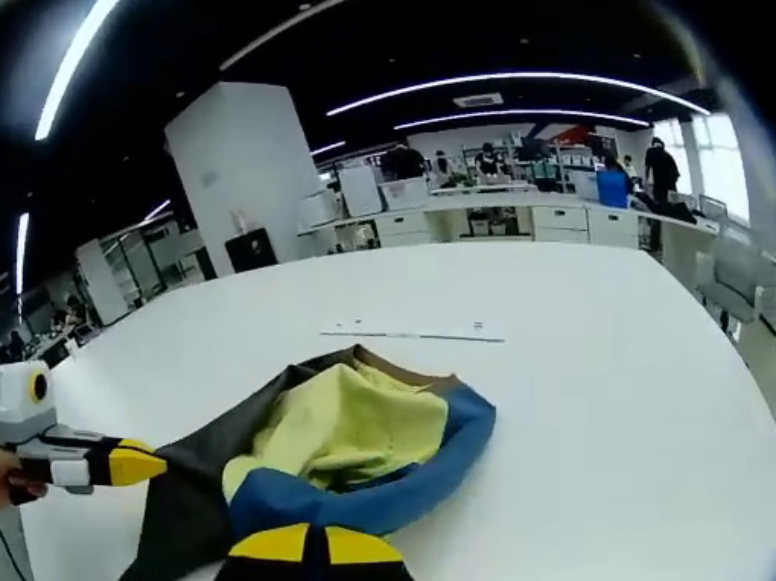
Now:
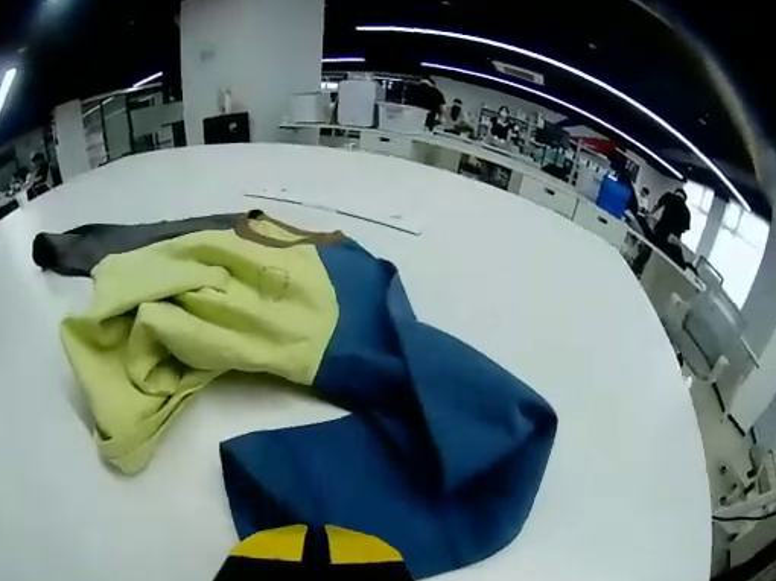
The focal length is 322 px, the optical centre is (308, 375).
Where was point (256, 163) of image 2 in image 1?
[305, 290]
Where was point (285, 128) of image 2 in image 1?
[303, 235]
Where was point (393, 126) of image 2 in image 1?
[401, 204]
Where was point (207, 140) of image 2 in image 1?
[237, 267]
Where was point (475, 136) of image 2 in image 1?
[469, 181]
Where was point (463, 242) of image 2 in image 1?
[540, 331]
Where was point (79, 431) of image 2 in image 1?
out of view
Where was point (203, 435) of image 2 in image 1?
out of view
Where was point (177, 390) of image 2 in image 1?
out of view
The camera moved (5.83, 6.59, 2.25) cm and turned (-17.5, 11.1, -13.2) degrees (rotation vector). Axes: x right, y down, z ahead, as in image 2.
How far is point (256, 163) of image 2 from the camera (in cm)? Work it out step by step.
Match in image 1: (305, 290)
Lens distortion: too large to triangulate
Depth ≈ 63.2 cm
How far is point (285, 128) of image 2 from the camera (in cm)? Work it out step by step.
Match in image 1: (303, 235)
Lens distortion: too large to triangulate
Depth ≈ 217.3 cm
